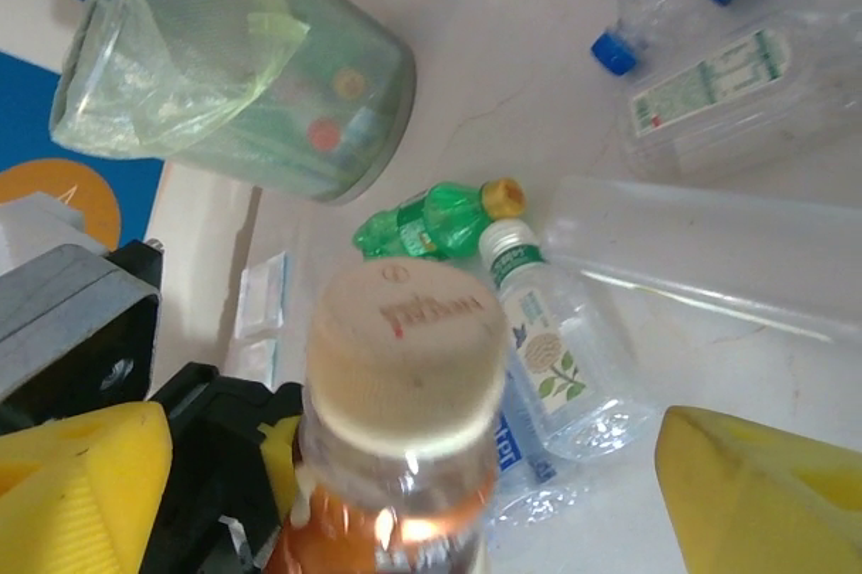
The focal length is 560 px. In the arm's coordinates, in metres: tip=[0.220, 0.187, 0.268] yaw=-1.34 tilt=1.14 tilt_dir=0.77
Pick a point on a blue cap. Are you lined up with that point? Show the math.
Blue cap: at (611, 50)
Spot straight below the gripper: (835, 470)
Error right in the image ≈ -0.049 m
Error up in the image ≈ 0.256 m
Image right, in the arm's axes = (cos(yaw), sin(yaw)) = (cos(-1.34), sin(-1.34)) = (0.229, -0.973)
Image up, in the arm's axes = (-sin(yaw), cos(yaw)) = (0.973, 0.229)
Move = error right × image right + error up × image up = -0.049 × (0.229, -0.973) + 0.256 × (0.973, 0.229) = (0.238, 0.106) m
New position = tip + move = (0.220, 0.187) + (0.238, 0.106) = (0.458, 0.293) m
Length of the move = √(0.238² + 0.106²) = 0.261 m
Lined up (within 0.02 m)? 0.261 ≥ 0.02, so no
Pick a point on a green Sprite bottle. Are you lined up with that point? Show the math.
Green Sprite bottle: at (438, 226)
Spot straight below the gripper: (835, 470)
Error right in the image ≈ -0.192 m
Error up in the image ≈ 0.170 m
Image right, in the arm's axes = (cos(yaw), sin(yaw)) = (cos(-1.34), sin(-1.34)) = (0.229, -0.973)
Image up, in the arm's axes = (-sin(yaw), cos(yaw)) = (0.973, 0.229)
Move = error right × image right + error up × image up = -0.192 × (0.229, -0.973) + 0.170 × (0.973, 0.229) = (0.121, 0.226) m
New position = tip + move = (0.220, 0.187) + (0.121, 0.226) = (0.341, 0.413) m
Length of the move = √(0.121² + 0.226²) = 0.256 m
Lined up (within 0.02 m)? 0.256 ≥ 0.02, so no
